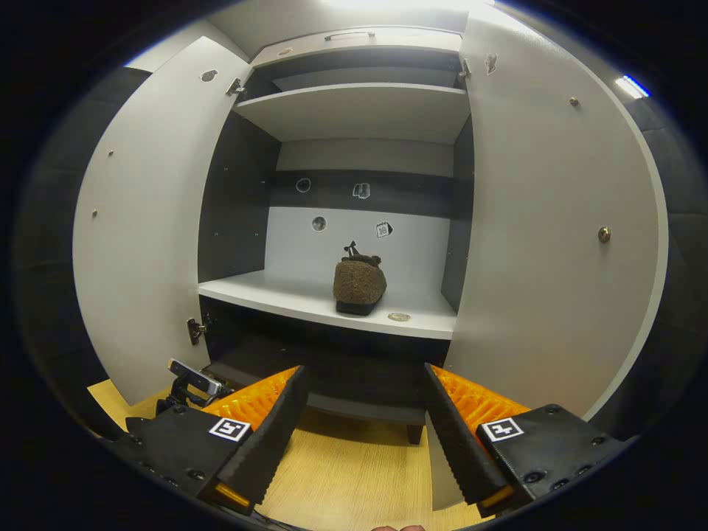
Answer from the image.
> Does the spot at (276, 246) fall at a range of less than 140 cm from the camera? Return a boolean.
true
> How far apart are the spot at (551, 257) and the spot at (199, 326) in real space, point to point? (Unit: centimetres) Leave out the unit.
53.7
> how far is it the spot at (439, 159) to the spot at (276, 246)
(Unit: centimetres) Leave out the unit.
53.5
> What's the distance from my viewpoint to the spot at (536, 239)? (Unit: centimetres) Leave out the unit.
14.8
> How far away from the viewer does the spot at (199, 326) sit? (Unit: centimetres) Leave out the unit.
38.2
